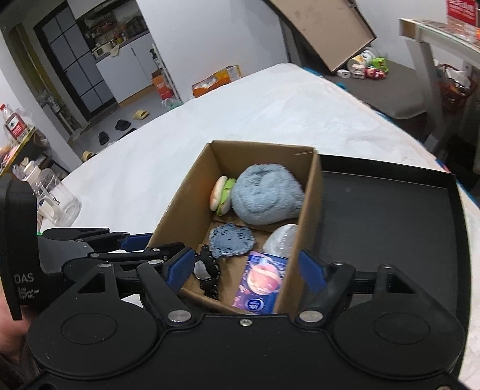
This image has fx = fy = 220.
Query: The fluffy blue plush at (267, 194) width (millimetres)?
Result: ~89 millimetres
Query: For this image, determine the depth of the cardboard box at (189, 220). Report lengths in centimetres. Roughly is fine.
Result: ~29 centimetres
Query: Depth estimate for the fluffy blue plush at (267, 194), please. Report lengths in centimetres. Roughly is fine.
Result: ~26 centimetres
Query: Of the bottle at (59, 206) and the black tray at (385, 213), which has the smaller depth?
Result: the black tray
